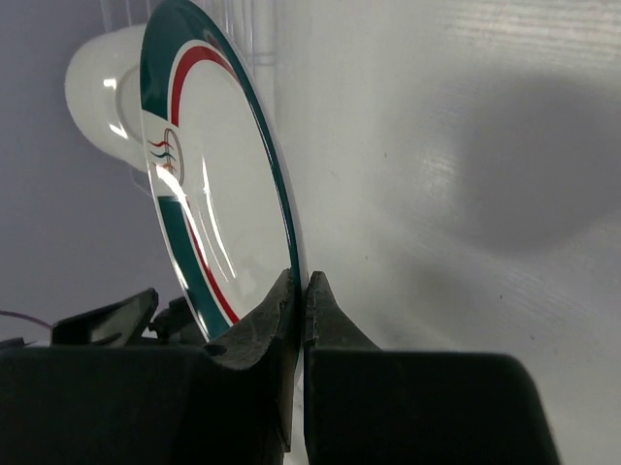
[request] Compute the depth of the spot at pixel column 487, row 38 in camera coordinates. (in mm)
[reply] 245 millimeters.
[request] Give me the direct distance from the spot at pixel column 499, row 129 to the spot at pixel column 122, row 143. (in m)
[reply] 0.482 meters.
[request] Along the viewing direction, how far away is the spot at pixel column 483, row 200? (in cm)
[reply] 27.3 centimeters.
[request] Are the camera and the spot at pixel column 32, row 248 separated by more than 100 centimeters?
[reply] No.
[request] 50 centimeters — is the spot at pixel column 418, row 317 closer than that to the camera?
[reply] Yes.
